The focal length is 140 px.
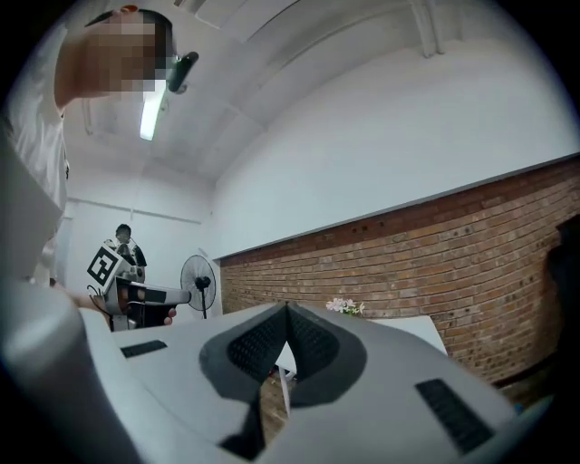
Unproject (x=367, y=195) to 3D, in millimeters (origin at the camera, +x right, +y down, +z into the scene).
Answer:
(494, -241, 770)

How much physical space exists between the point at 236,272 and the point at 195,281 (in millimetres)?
601

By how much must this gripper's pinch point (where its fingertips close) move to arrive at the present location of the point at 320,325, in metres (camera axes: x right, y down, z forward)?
(0.026, 0.002, -0.034)

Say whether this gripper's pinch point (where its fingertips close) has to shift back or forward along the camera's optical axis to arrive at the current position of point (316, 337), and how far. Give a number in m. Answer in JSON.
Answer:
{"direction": "back", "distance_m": 0.033}

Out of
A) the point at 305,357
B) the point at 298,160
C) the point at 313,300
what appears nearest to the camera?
the point at 305,357

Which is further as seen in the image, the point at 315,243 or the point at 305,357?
the point at 315,243

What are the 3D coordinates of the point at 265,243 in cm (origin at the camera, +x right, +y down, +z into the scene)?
(-22.8, 9.4, 132.9)

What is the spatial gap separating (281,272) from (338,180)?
0.97 metres

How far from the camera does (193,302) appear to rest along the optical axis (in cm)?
152.9

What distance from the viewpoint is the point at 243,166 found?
1.95 meters

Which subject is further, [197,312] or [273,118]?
[197,312]

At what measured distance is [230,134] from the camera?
1.73 metres

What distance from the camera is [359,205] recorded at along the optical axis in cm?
79.8

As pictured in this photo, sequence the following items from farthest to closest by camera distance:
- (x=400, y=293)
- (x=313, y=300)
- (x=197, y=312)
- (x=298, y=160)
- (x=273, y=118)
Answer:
(x=197, y=312) → (x=273, y=118) → (x=298, y=160) → (x=313, y=300) → (x=400, y=293)

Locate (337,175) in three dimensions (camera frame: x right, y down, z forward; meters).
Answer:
(0.358, -0.426, 0.921)

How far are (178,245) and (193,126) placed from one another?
6.113 ft

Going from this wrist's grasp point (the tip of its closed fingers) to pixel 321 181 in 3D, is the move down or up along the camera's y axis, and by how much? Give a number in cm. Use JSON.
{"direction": "up", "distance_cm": 45.7}

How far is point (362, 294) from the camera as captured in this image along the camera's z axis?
814 mm

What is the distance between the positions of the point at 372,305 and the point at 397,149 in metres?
1.03

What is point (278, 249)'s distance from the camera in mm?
1391

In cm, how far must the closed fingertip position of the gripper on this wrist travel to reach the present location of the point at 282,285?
126.8

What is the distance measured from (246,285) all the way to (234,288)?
0.36 meters

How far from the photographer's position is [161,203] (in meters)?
1.80

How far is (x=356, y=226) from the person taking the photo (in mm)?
924

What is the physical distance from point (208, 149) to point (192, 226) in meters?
1.36

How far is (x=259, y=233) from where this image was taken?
140.4cm
